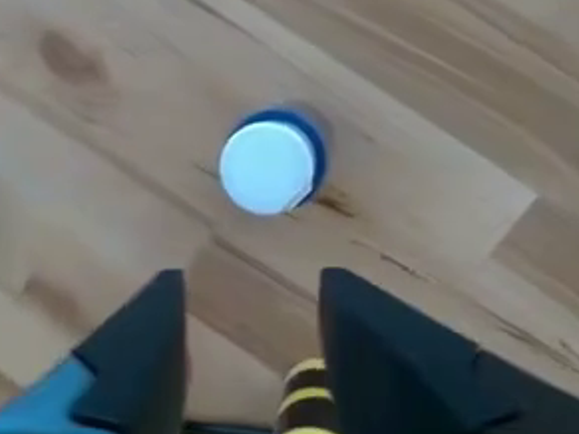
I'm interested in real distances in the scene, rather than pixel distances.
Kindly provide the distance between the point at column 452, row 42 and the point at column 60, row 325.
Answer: Approximately 223 millimeters
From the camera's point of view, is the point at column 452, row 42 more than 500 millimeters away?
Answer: Nope
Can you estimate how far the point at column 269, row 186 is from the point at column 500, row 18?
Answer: Approximately 139 millimeters
